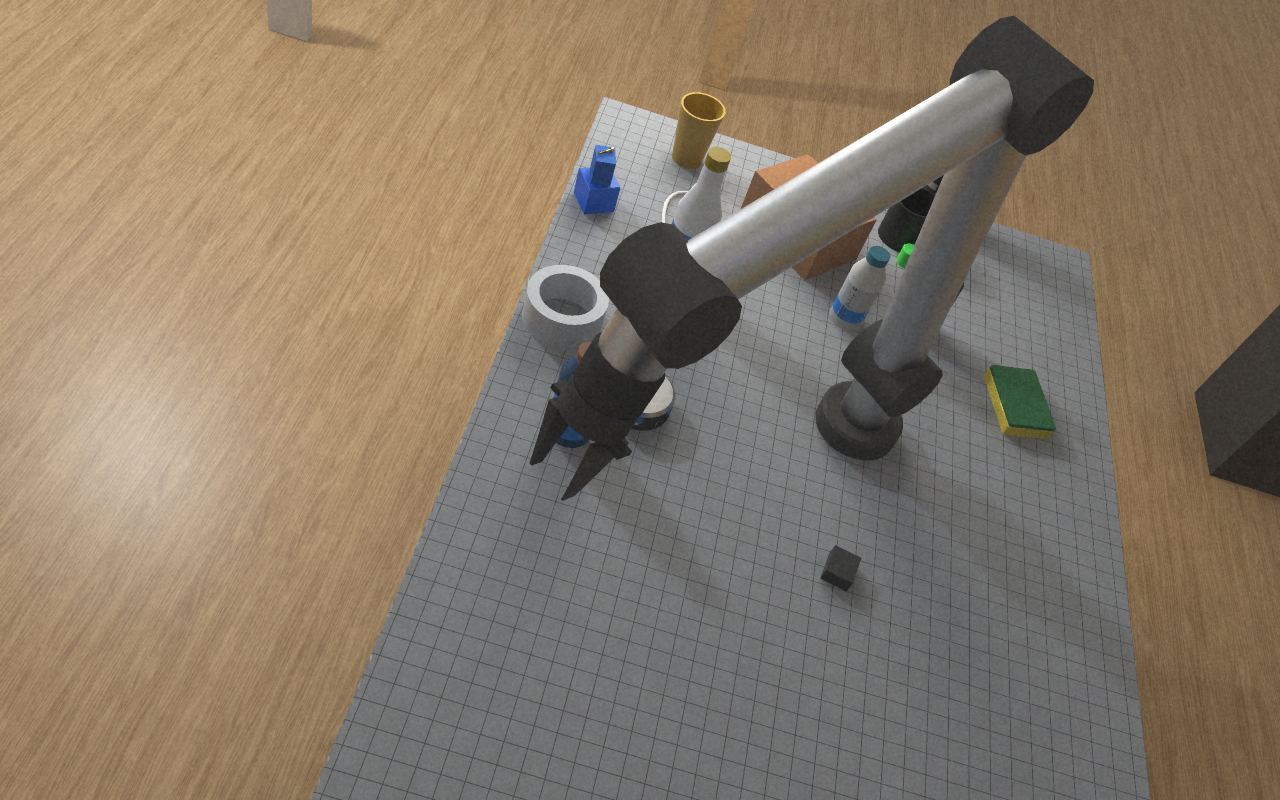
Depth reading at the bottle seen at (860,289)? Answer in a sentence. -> The bottle seen at (860,289) appears at a camera distance of 1.49 m.
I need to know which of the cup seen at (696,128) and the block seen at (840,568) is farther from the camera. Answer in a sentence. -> For the cup seen at (696,128) versus the block seen at (840,568), the deeper object is the cup.
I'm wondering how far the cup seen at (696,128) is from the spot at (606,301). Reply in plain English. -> Straight-line distance, the spot at (606,301) to the cup seen at (696,128): 0.38 m.
